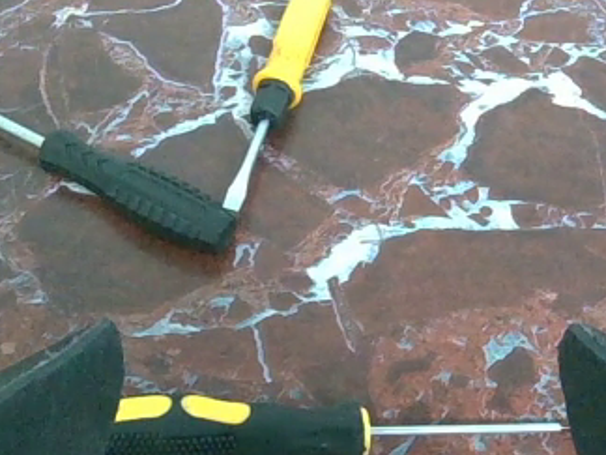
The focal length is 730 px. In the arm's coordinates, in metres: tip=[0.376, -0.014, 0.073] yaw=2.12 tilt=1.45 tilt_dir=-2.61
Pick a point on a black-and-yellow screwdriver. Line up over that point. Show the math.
Black-and-yellow screwdriver: pixel (238, 435)
Spot straight below the gripper: (291, 433)
Gap right in the image ≈ -0.015 m
Gap up in the image ≈ -0.001 m
Image right, in the arm's axes = (cos(yaw), sin(yaw)) = (cos(2.12), sin(2.12)) = (-0.522, 0.853)
Image up, in the arm's axes = (-sin(yaw), cos(yaw)) = (-0.853, -0.522)
Move = gap right × image right + gap up × image up = -0.015 × (-0.522, 0.853) + (-0.001) × (-0.853, -0.522) = (0.009, -0.012) m
Target = tip + move = (0.376, -0.014) + (0.009, -0.012) = (0.385, -0.026) m
Distance to move = √(0.009² + (-0.012)²) = 0.015 m
Lined up already (within 0.02 m)? 0.015 < 0.02, so yes
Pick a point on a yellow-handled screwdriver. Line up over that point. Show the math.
Yellow-handled screwdriver: pixel (287, 34)
Spot straight below the gripper: (291, 433)
Gap right in the image ≈ -0.008 m
Gap up in the image ≈ 0.163 m
Image right, in the arm's axes = (cos(yaw), sin(yaw)) = (cos(2.12), sin(2.12)) = (-0.522, 0.853)
Image up, in the arm's axes = (-sin(yaw), cos(yaw)) = (-0.853, -0.522)
Move = gap right × image right + gap up × image up = -0.008 × (-0.522, 0.853) + 0.163 × (-0.853, -0.522) = (-0.135, -0.092) m
Target = tip + move = (0.376, -0.014) + (-0.135, -0.092) = (0.241, -0.106) m
Distance to move = √((-0.135)² + (-0.092)²) = 0.163 m
Lined up already (within 0.02 m)? 0.163 ≥ 0.02, so no
